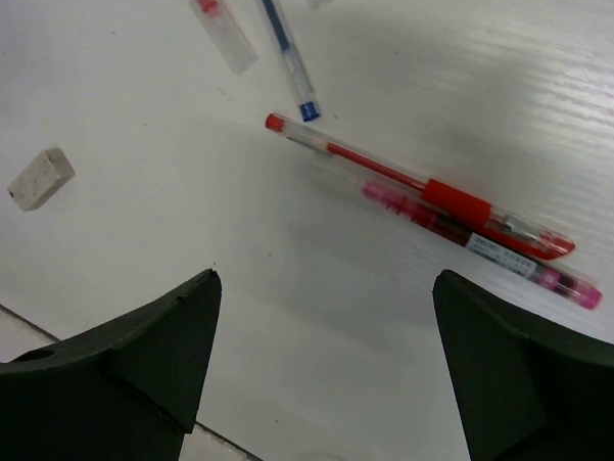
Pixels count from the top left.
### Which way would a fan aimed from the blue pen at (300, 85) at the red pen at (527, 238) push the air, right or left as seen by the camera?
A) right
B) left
A

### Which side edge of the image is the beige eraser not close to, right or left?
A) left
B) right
B

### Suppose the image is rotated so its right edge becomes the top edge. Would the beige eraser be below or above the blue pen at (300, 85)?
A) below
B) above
A

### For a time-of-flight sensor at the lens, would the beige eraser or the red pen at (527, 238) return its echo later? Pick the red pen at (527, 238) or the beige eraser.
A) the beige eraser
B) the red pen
A

